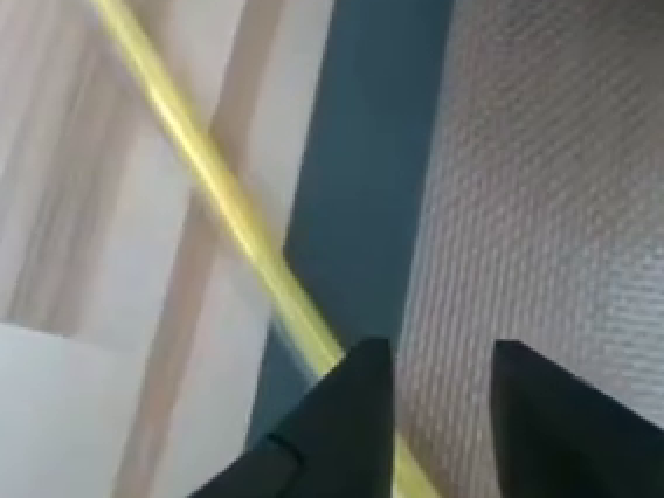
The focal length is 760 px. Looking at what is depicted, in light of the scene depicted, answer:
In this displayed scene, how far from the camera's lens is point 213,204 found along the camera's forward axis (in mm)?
146

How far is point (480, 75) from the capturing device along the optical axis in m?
0.14

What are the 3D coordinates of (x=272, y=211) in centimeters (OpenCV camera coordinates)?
(-1.1, -0.7, 14.6)

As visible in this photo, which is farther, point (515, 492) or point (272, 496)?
point (515, 492)

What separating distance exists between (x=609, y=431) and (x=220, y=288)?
85 mm

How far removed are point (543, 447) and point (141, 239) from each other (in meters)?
0.10

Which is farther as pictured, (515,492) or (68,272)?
(68,272)

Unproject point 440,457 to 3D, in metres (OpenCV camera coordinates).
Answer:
(0.019, 0.036, 0.129)

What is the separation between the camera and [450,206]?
0.456 ft

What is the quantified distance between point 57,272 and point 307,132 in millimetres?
57

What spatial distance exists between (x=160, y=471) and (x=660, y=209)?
0.332ft

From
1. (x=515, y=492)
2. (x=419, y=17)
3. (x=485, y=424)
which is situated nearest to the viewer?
(x=515, y=492)

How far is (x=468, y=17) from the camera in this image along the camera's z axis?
14.7 centimetres

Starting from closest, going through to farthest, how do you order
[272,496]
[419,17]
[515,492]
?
[272,496] → [515,492] → [419,17]

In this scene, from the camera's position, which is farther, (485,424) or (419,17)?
(419,17)

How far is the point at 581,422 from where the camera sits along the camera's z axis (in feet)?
0.25

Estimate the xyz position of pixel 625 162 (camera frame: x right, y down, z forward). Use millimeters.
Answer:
(53, -16, 135)

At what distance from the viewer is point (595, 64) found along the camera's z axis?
0.459 feet

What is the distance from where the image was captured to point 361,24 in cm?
15.1

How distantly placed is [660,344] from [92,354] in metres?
0.10

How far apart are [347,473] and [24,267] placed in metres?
0.11

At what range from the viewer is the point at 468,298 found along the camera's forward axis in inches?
5.30

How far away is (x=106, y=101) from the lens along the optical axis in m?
0.16
